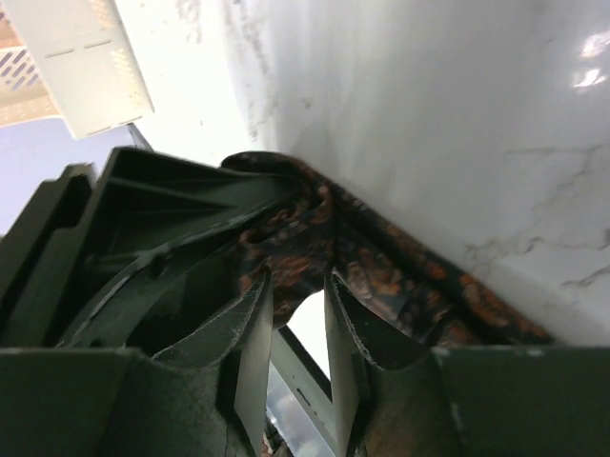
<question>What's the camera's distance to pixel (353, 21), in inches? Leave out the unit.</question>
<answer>4.3</answer>
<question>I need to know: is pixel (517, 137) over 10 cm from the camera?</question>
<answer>No</answer>
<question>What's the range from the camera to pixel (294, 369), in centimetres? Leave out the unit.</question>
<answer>38.8</answer>
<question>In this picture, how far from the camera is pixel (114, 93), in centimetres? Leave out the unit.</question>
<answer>39.7</answer>
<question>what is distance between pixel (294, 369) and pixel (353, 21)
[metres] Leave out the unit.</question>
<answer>0.349</answer>
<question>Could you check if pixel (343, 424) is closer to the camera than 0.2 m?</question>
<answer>Yes</answer>
